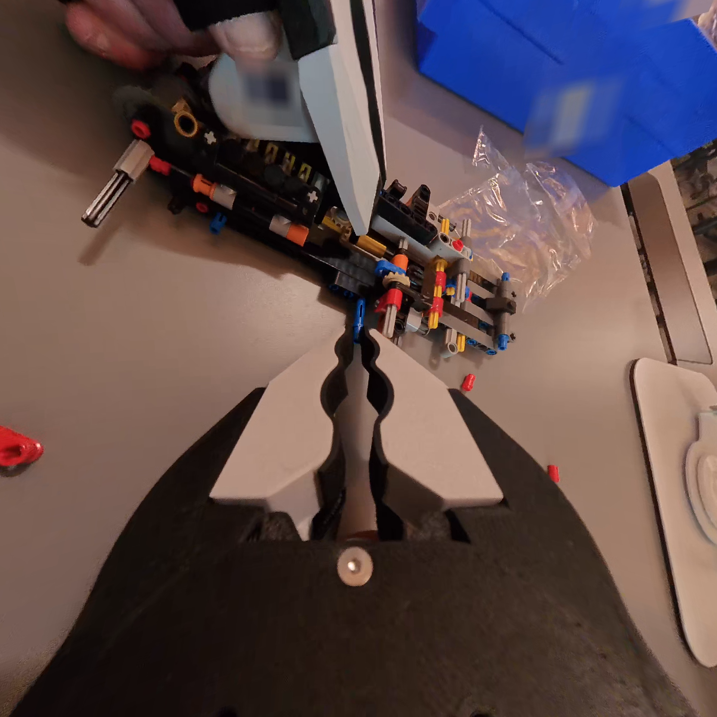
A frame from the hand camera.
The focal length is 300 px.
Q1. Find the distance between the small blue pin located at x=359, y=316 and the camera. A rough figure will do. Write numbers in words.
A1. fifteen centimetres

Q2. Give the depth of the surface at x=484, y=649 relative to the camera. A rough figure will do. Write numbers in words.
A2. four centimetres

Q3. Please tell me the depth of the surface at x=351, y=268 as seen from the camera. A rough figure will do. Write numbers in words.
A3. fifteen centimetres

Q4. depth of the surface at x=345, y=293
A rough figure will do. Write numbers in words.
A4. fifteen centimetres

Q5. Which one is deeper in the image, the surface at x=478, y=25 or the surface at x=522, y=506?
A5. the surface at x=478, y=25

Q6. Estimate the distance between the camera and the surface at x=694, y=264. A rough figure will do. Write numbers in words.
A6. thirty-nine centimetres

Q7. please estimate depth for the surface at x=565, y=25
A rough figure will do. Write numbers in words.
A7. nineteen centimetres

